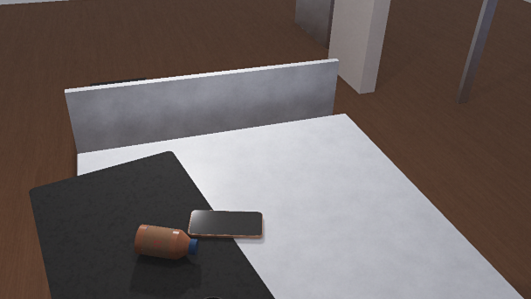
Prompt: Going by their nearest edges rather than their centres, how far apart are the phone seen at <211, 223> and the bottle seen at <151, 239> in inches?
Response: 1.1

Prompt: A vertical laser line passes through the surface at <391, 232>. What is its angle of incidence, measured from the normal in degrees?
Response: 0

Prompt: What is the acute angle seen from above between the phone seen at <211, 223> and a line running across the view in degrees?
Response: 1

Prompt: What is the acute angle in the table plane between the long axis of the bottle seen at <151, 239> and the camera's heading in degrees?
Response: 83

